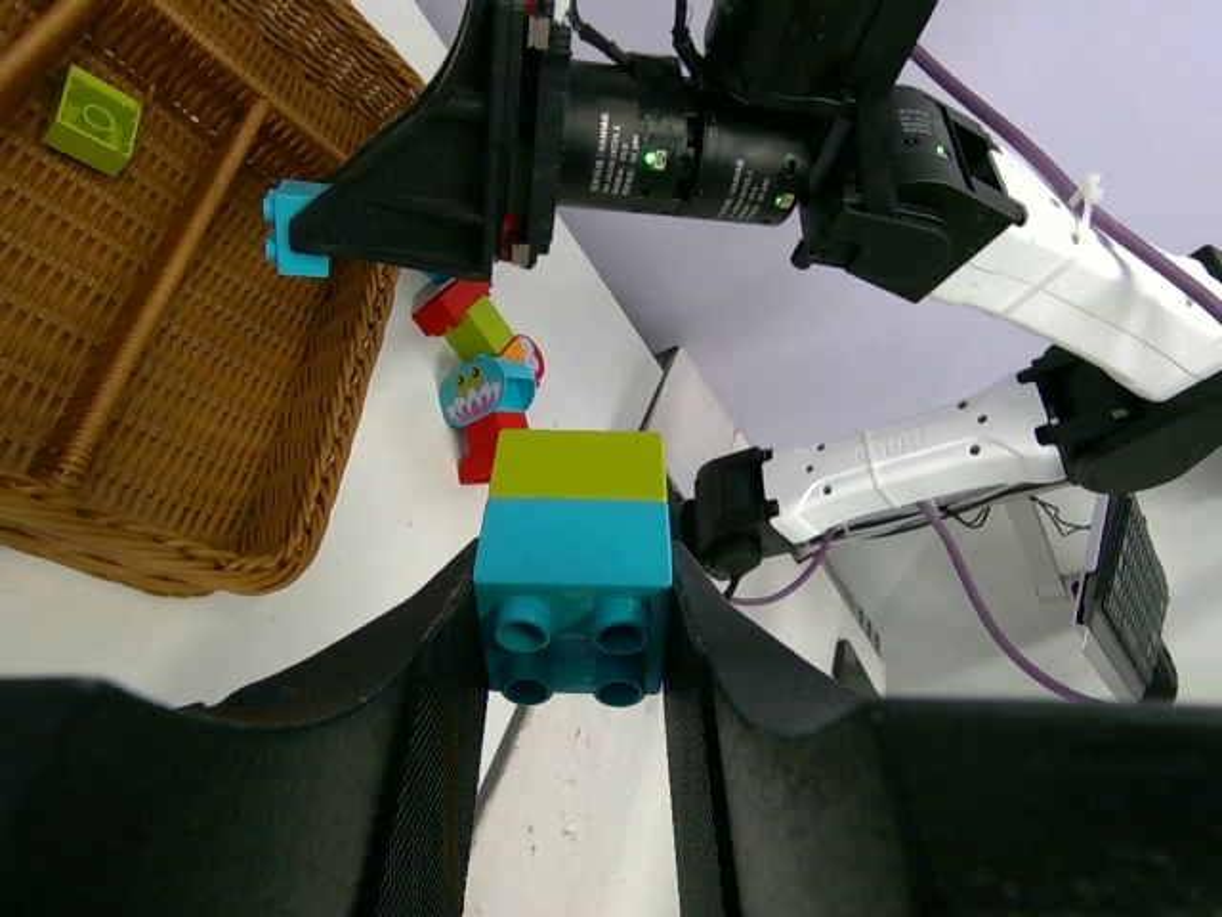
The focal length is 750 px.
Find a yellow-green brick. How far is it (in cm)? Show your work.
Pixel: (541, 463)
Endpoints: (496, 463), (666, 467)
Size in the image = √((666 − 496)² + (467 − 463)²) = 170 px
Physical size ≈ 3.0 cm
Distance = focal length × physical size / size in the image = 750 × 3.0 / 170 = 13.2 cm
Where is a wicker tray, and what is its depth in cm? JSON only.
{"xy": [184, 383], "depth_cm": 37.4}
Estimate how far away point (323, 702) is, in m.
0.070
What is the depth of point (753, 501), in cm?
57.0
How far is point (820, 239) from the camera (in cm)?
30.5
